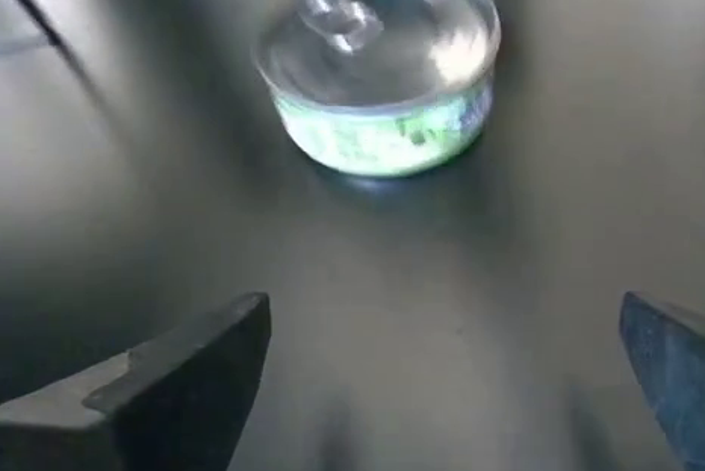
The side of the gripper that the silver-lidded tin at (377, 52) is on is the left.
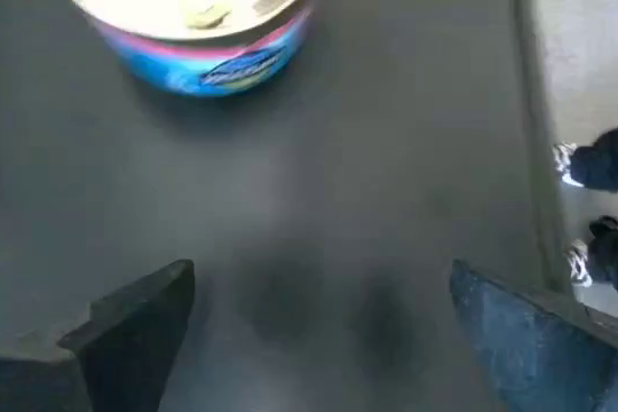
The side of the gripper that the silver-lidded tin at (204, 46) is on is the left.
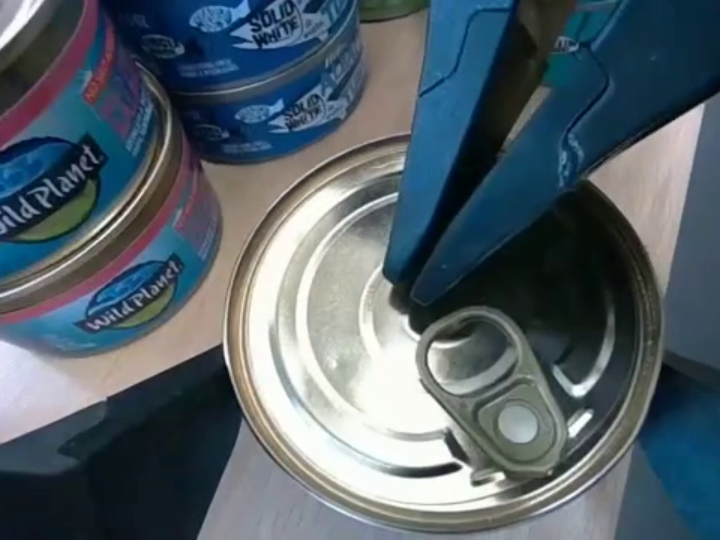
The side of the gripper that the gold-lidded tin at (125, 278) is on is the left.
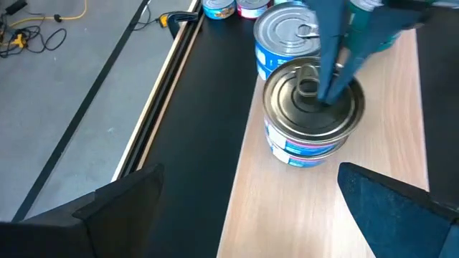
The side of the gripper that the pull-tab lid at (314, 122) is on is the right.
